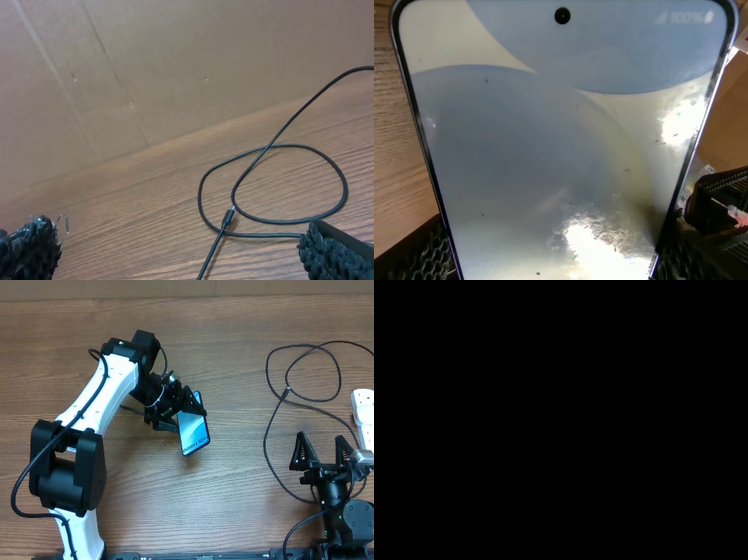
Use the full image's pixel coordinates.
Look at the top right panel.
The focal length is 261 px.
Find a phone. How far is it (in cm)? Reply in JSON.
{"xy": [561, 144], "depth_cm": 7.3}
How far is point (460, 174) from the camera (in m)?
0.08
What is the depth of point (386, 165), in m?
0.19
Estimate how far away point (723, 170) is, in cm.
80.6
